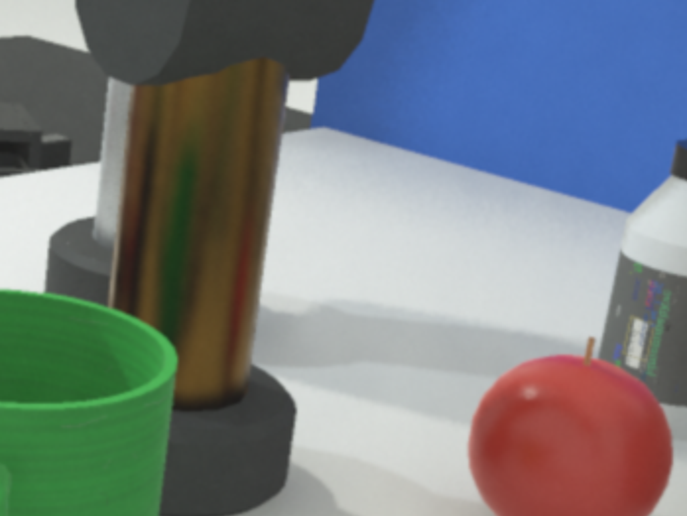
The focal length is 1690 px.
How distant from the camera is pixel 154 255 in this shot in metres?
0.579

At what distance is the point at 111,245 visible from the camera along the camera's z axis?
76.6 cm

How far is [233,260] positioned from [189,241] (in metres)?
0.017

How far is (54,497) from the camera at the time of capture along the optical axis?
1.356 feet

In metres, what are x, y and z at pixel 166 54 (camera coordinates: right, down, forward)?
(-0.057, -0.065, 0.540)

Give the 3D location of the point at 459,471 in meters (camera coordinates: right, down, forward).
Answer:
(0.045, 0.084, 0.670)

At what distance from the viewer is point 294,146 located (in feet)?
3.884

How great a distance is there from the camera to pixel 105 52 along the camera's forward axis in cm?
56.7

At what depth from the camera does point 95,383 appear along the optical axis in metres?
0.487

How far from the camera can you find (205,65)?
0.553 meters

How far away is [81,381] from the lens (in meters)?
0.489

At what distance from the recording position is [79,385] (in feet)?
1.608

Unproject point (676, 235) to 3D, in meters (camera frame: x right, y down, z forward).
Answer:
(0.136, -0.009, 0.720)
